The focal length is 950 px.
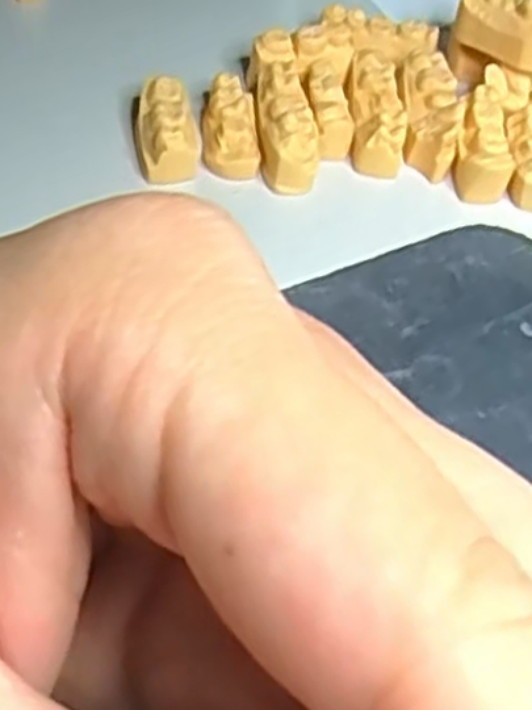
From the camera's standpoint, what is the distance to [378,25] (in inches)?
12.62

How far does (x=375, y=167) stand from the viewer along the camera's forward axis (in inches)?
11.28

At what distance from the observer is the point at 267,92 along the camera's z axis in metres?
0.29

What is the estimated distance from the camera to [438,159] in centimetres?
28.6

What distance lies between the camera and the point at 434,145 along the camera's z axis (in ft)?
0.93

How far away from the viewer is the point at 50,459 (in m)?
0.08

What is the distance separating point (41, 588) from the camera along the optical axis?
0.289 ft

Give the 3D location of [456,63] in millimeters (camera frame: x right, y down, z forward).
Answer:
(65, -100, 325)

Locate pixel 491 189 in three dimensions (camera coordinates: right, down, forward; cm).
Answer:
(6.7, -4.9, 28.5)

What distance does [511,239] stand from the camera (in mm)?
275

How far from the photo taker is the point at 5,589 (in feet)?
0.29
